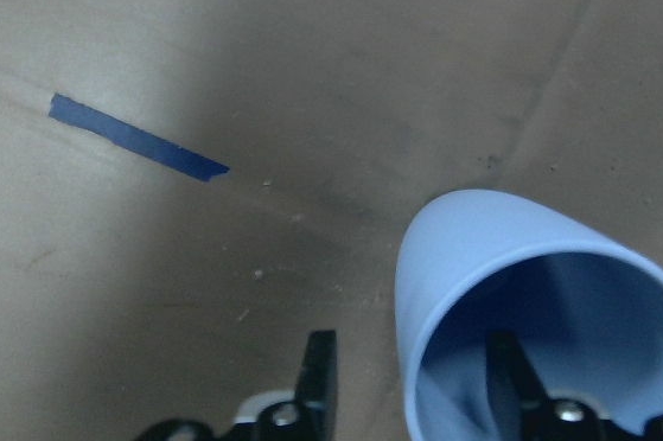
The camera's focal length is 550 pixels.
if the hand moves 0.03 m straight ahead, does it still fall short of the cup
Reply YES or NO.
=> YES
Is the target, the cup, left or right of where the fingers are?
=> Right
